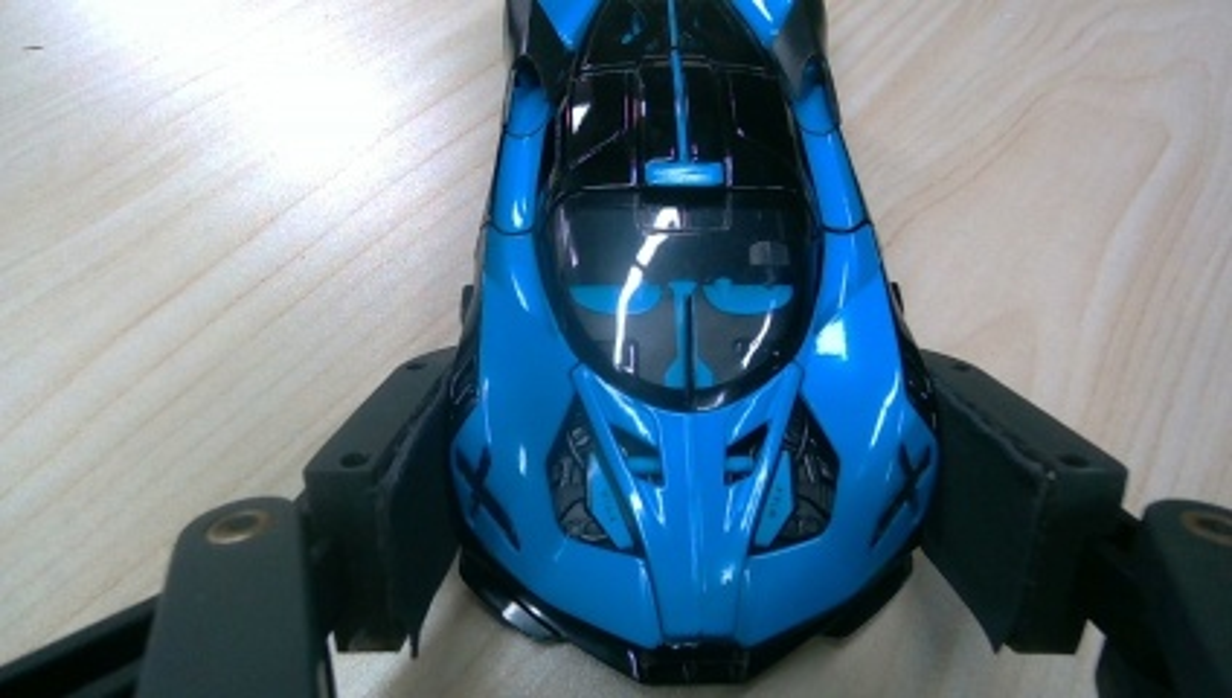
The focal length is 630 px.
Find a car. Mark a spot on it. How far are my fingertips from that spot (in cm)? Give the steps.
Where the fingertips would meet: pixel (670, 391), depth ≈ 11.4 cm
Car: pixel (695, 458), depth ≈ 7.6 cm
Ahead = object depth - fingertip depth = 7.6 - 11.4 = -3.8 cm
Right of the fingertips ≈ 0.0 cm
Down from the fingertips ≈ 0.6 cm
Straight-line distance = √(ahead² + right² + down²) = √((-3.8)² + 0.0² + 0.6²) = 3.8 cm
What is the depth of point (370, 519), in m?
0.063
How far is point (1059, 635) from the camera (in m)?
0.065
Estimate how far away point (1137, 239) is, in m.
0.133
